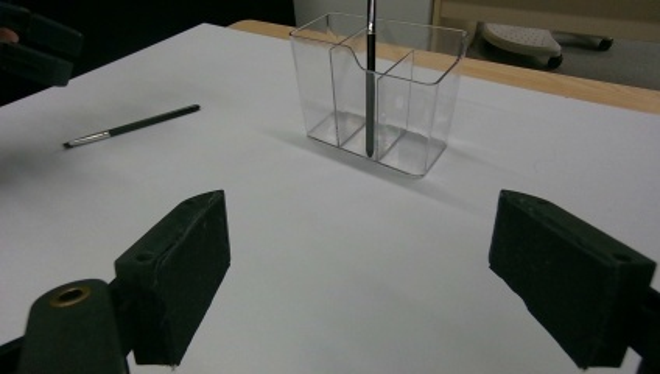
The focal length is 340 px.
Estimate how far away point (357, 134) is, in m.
0.292
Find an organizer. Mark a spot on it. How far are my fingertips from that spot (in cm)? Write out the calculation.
Where the fingertips would meet: at (355, 212), depth ≈ 11.2 cm
Organizer: at (421, 50), depth ≈ 26.9 cm
Forward = object depth − fingertip depth = 26.9 − 11.2 = 15.7 cm
Right of the fingertips ≈ 6.5 cm
Down from the fingertips ≈ -11.8 cm
Straight-line distance = √(forward² + right² + down²) = √(15.7² + 6.5² + (-11.8)²) = 20.7 cm
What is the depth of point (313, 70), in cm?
27.8
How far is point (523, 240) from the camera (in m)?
0.087
